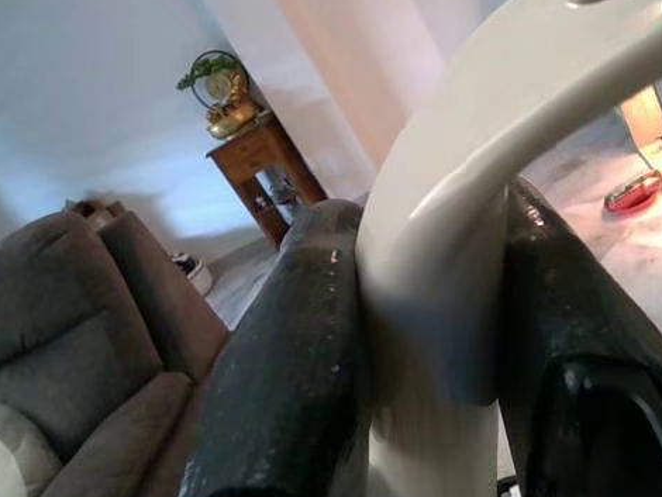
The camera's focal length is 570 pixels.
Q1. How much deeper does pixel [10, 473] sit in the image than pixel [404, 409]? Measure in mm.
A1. 986

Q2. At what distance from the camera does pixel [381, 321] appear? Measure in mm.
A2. 69

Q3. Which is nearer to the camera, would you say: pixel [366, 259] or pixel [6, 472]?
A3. pixel [366, 259]

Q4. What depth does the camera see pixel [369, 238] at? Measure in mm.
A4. 68

